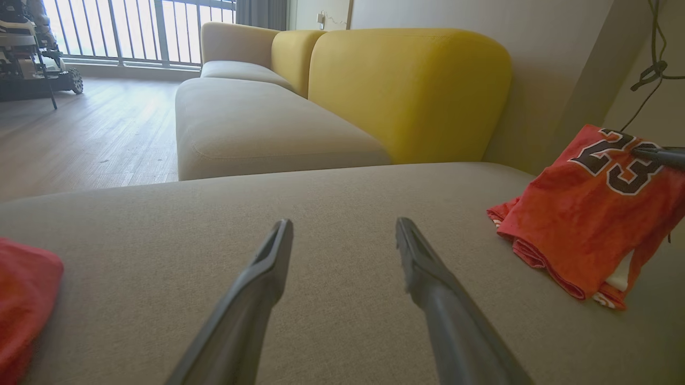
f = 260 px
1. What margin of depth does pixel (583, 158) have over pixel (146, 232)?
2 inches
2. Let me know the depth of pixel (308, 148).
27 inches
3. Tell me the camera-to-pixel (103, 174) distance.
43 inches
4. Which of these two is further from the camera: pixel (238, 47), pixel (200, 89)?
pixel (238, 47)
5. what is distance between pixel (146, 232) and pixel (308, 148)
18 inches
